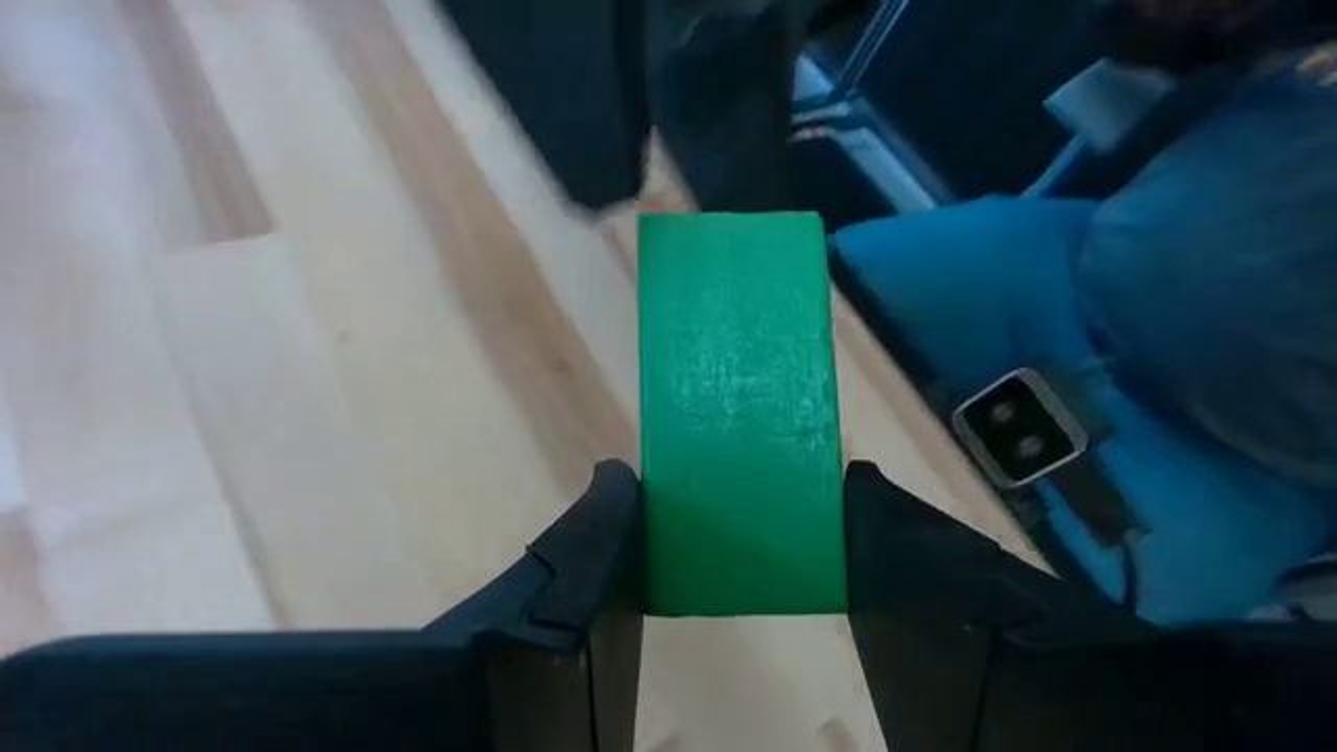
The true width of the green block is 3 centimeters.
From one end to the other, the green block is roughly 6 centimeters.
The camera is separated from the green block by 10 centimeters.
